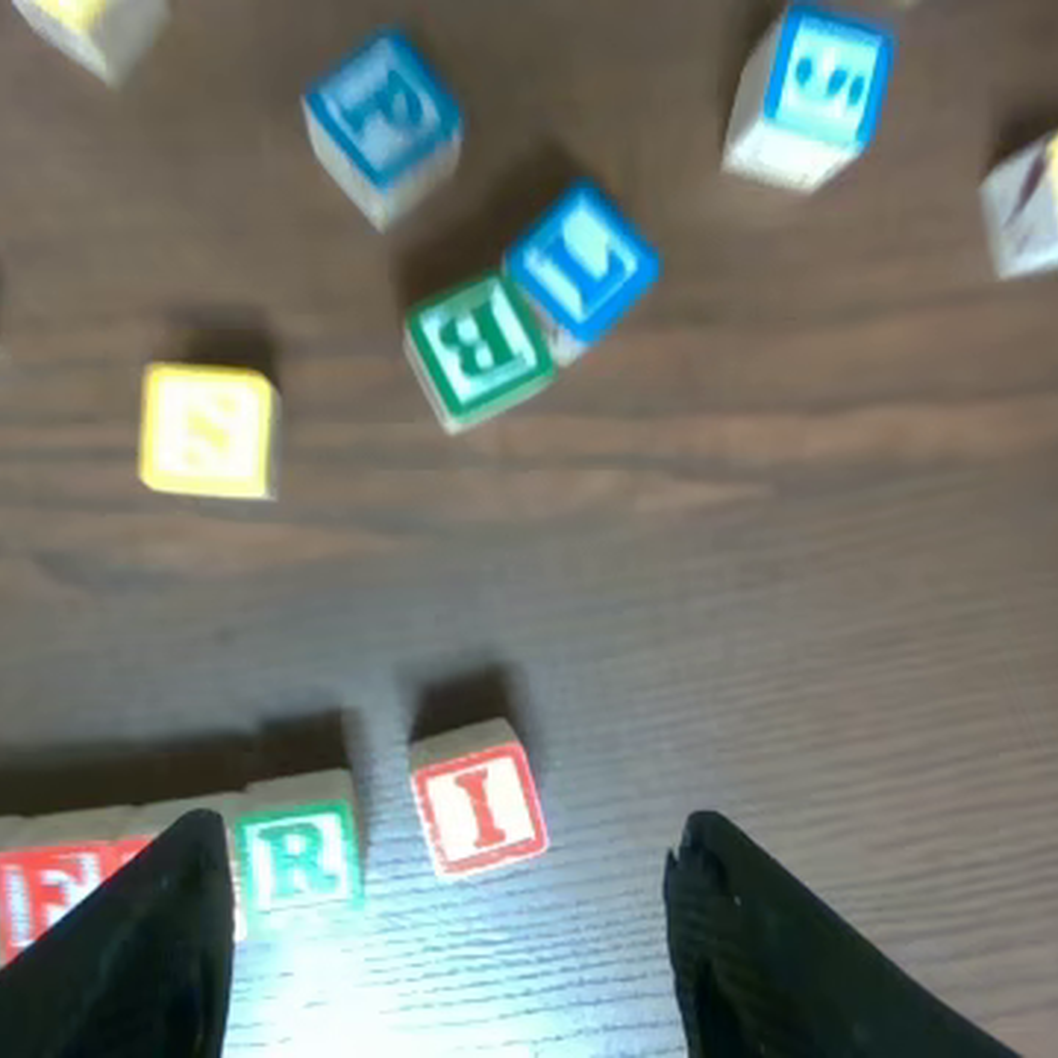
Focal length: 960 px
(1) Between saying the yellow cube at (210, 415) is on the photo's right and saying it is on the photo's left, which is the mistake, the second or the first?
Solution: The first
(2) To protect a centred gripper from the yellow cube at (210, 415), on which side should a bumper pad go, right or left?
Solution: Left
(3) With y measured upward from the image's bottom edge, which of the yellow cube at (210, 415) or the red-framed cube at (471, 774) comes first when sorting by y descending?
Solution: The yellow cube
